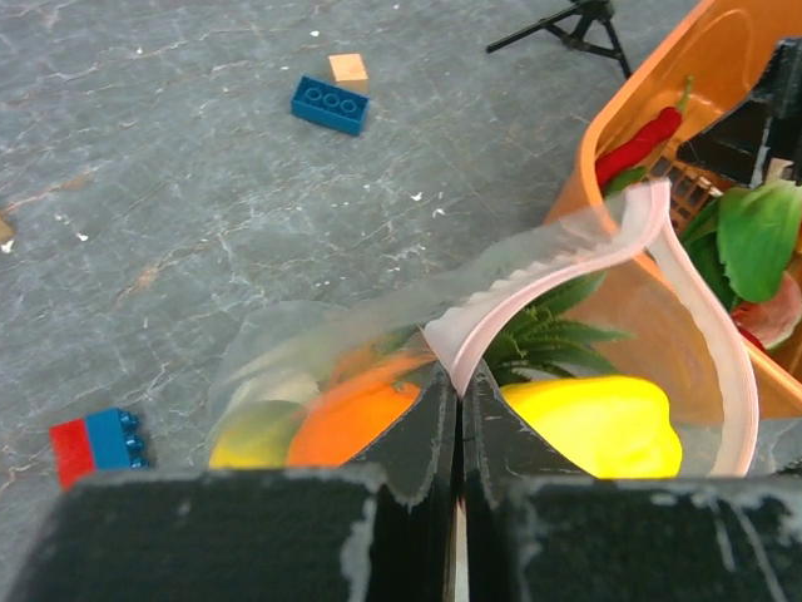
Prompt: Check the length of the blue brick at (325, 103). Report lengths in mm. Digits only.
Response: 66

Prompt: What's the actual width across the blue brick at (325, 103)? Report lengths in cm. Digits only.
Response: 3.9

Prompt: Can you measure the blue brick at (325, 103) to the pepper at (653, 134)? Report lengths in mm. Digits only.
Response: 306

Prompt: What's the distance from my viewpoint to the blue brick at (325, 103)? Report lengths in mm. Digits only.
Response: 482

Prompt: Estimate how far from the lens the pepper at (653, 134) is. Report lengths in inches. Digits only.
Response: 20.2

